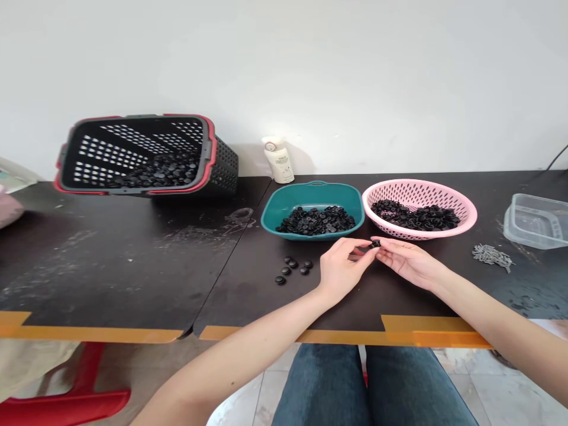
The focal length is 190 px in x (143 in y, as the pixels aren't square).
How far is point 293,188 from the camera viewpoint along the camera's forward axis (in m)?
0.495

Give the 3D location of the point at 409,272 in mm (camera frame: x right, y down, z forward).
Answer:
(208, 135, 276)

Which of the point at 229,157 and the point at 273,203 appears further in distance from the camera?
the point at 229,157

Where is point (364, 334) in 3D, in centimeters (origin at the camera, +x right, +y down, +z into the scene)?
(12.0, 24.4, 26.2)

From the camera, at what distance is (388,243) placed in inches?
11.15

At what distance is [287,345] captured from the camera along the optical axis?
0.260 meters

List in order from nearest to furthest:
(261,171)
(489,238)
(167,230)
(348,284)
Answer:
(348,284)
(489,238)
(167,230)
(261,171)

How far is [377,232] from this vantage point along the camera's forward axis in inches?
18.24

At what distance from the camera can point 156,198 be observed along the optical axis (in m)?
0.730

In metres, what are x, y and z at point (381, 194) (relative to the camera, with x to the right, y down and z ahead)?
(0.256, -0.068, 0.455)

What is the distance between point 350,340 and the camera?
0.263 metres

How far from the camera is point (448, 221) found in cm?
33.6

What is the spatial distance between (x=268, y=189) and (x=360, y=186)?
12.97 inches

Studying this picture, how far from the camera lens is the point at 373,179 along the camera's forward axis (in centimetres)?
61.7

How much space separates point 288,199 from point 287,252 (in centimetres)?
17.4

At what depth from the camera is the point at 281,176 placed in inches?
24.71

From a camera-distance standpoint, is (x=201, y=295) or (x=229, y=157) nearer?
(x=201, y=295)

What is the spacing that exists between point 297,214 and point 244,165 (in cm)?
35.2

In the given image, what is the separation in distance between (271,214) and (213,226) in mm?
189

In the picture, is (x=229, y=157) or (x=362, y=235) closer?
(x=362, y=235)

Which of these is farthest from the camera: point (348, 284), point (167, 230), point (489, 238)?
point (167, 230)

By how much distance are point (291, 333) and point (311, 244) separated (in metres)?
0.216

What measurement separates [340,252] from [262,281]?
184 mm
